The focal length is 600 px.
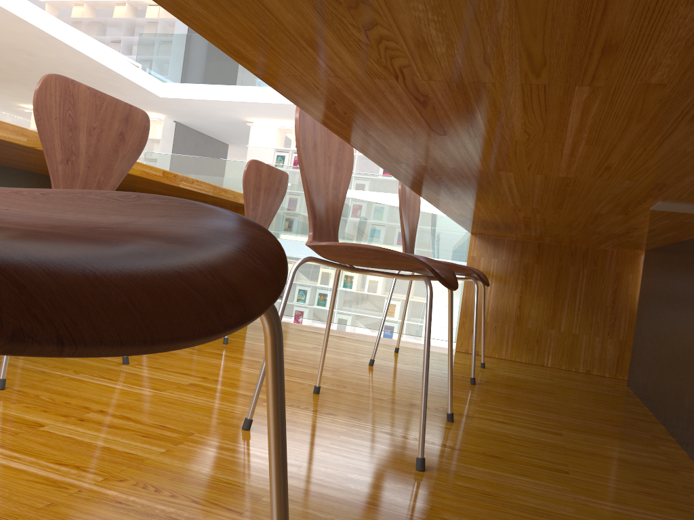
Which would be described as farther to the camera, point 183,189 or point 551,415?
point 183,189

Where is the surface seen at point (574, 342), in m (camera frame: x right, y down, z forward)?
(1.01, 0.37, 2.67)

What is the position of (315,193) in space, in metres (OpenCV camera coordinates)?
(-0.07, -0.15, 1.33)

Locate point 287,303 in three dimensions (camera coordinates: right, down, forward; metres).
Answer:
(-0.30, 0.22, 3.07)

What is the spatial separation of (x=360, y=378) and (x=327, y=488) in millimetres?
920

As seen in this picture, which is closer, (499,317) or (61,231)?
(61,231)

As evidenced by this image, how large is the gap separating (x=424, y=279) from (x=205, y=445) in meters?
0.52

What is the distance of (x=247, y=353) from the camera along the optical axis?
208 cm

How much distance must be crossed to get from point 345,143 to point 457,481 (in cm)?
86

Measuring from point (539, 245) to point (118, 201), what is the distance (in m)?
2.50

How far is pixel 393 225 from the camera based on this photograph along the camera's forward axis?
2.96m

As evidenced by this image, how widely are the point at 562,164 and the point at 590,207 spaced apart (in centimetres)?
50

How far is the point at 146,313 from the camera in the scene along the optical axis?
215 mm

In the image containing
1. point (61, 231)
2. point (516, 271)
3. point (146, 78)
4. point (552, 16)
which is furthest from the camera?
point (146, 78)

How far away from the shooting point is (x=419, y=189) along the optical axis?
143 centimetres

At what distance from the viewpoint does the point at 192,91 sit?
865cm

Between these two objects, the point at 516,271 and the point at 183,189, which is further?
the point at 516,271

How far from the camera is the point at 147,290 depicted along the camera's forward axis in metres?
0.23

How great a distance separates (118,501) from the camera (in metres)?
0.83

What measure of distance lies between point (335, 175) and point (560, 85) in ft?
3.15

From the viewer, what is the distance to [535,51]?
477mm

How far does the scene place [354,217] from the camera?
9.86ft

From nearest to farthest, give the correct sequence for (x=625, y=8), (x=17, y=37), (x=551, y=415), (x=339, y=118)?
(x=625, y=8) < (x=339, y=118) < (x=551, y=415) < (x=17, y=37)
